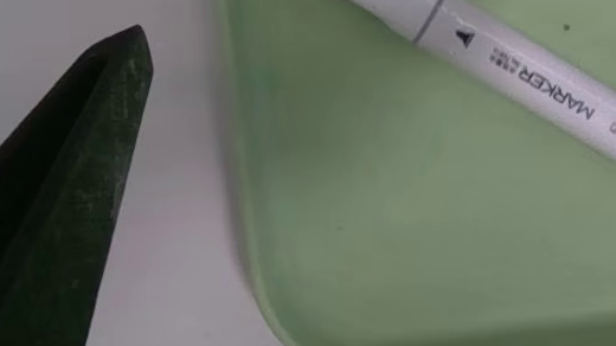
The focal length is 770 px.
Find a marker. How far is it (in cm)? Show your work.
Location: (540, 90)
Opposite edges: (534, 112), (565, 60)
Apparent span = √((565 - 534)² + (112 - 60)²) = 61 px
True span ≈ 1.5 cm
Distance from the camera = focal length · true span / apparent span = 770 · 1.5 / 61 = 18.9 cm
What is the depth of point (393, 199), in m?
0.20
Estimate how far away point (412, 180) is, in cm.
20.4
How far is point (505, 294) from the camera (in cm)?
20.7
